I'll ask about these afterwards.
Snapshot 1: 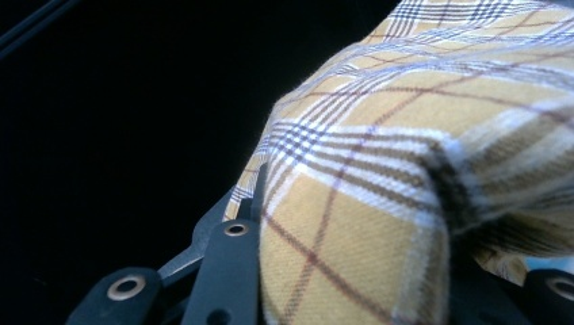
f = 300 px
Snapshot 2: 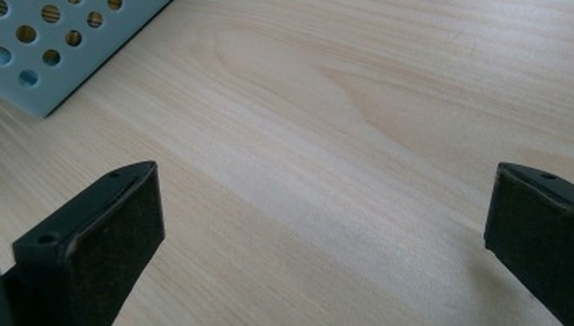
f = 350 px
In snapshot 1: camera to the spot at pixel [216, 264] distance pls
about 6.9 centimetres
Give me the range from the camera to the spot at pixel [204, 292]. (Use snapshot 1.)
about 6.2 centimetres
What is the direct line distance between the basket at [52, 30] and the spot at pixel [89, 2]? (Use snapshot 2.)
about 2.3 centimetres
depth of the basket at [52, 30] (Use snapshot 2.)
about 17.2 centimetres
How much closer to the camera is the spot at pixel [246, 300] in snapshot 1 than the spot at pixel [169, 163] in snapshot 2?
9.7 centimetres
